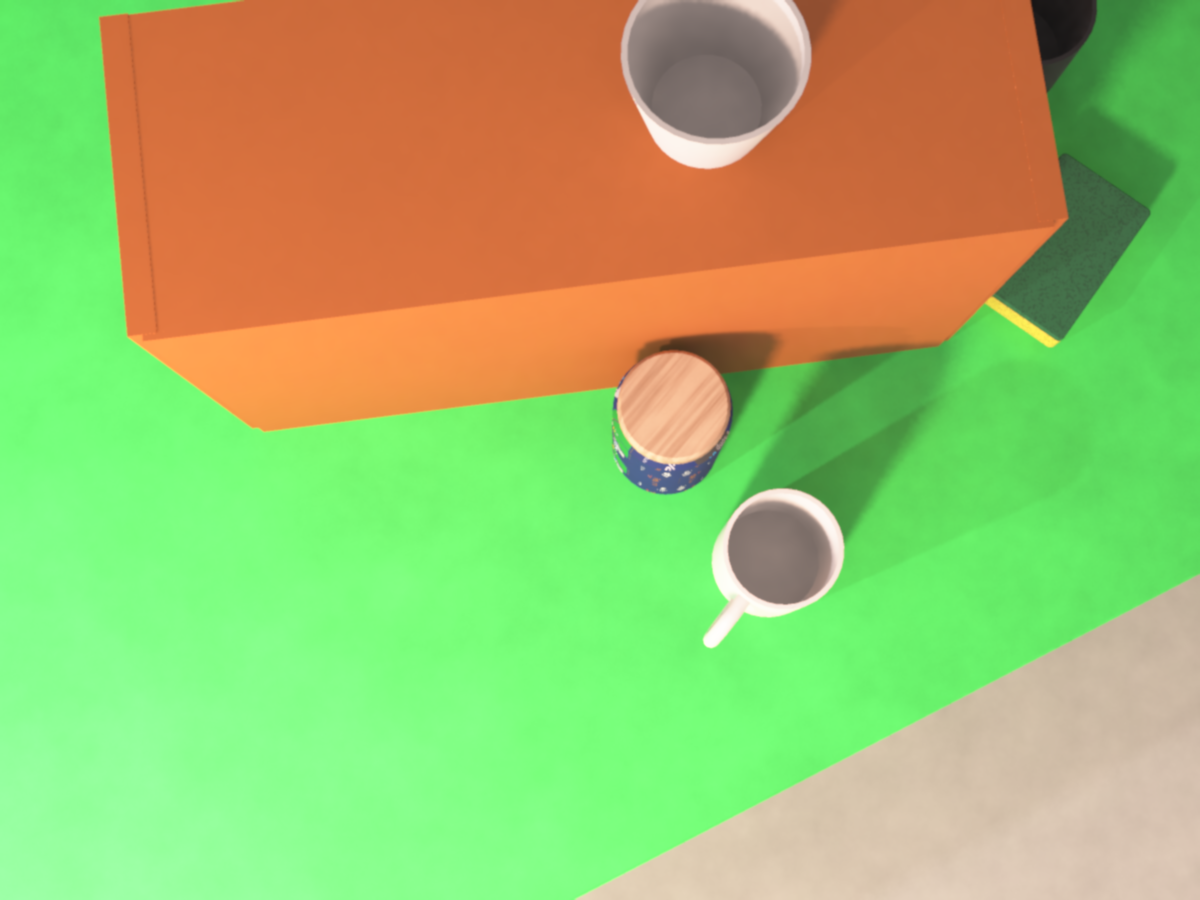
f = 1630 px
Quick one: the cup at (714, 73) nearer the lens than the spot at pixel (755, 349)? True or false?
True.
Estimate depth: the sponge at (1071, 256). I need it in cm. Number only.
112.6
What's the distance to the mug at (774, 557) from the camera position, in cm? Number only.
112.0
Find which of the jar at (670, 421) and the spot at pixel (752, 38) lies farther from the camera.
jar at (670, 421)
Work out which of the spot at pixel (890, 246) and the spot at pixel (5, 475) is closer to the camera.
spot at pixel (890, 246)
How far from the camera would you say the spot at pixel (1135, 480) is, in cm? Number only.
113.1
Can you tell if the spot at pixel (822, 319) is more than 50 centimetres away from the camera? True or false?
True.
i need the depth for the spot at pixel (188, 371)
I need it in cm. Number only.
92.3
